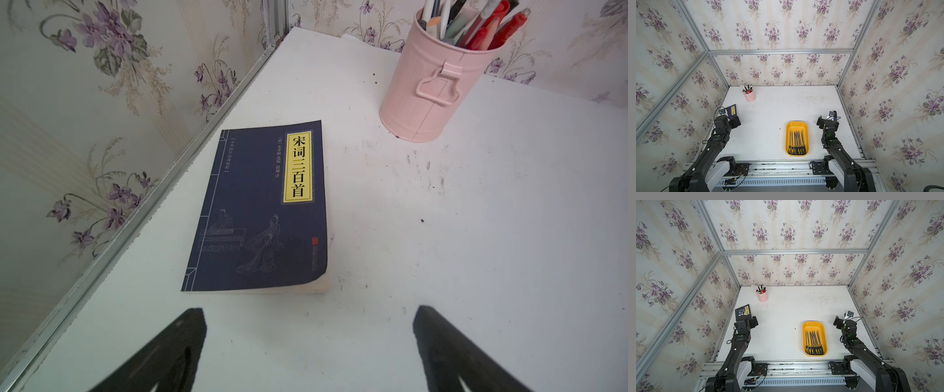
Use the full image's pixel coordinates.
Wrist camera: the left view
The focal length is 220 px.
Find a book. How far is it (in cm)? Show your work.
Location: (265, 203)
Endpoints: (202, 208), (326, 206)
Apparent size = sqrt((326 - 202)^2 + (208 - 206)^2) = 124 px
Real size ≈ 13.1 cm
Distance = focal length * real size / apparent size = 220 * 13.1 / 124 = 23.2 cm
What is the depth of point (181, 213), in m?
0.239
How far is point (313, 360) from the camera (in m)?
0.179
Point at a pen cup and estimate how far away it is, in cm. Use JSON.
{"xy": [428, 84], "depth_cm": 23.2}
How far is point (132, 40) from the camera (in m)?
0.233
